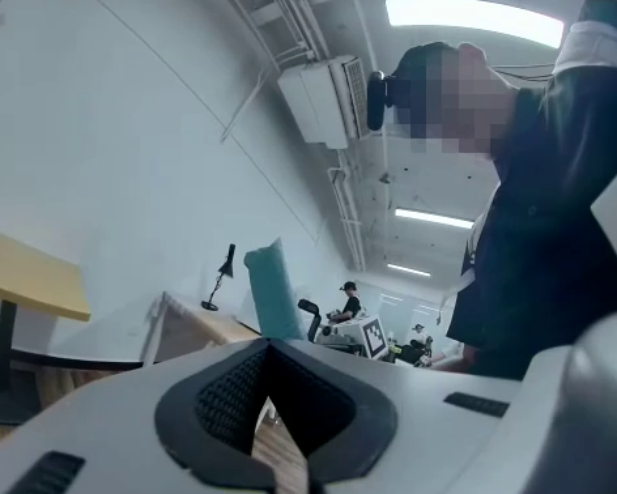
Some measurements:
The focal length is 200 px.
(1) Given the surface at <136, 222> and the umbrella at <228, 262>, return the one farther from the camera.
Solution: The umbrella at <228, 262>.
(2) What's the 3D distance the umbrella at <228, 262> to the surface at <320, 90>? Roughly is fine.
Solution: 1.7 m.
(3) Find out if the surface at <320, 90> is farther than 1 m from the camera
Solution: Yes.
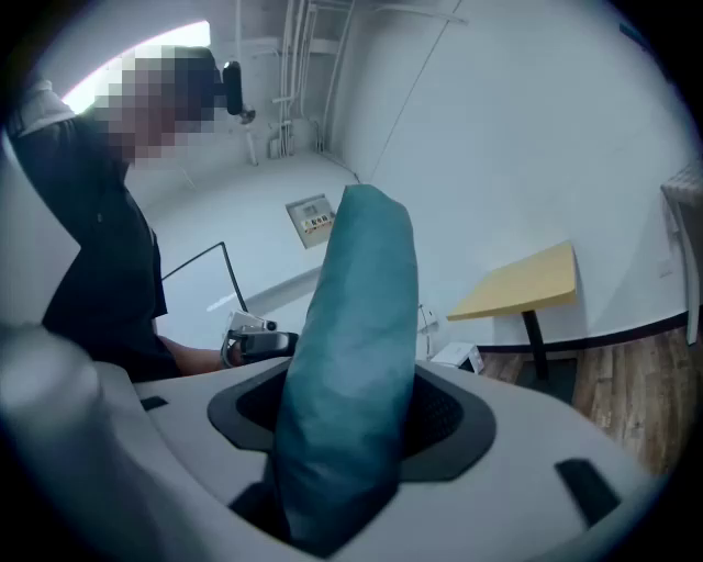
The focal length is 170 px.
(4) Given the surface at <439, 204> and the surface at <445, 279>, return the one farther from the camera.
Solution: The surface at <445, 279>.
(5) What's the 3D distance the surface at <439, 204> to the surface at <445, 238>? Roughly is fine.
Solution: 0.3 m.
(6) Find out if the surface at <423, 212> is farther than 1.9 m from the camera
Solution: No.
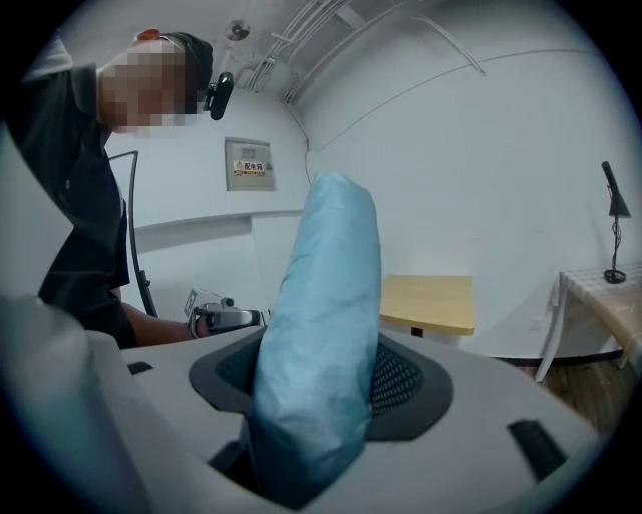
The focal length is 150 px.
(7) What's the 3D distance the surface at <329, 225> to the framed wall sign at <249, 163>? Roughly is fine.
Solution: 1.5 m.
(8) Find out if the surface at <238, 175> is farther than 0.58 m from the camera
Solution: Yes.
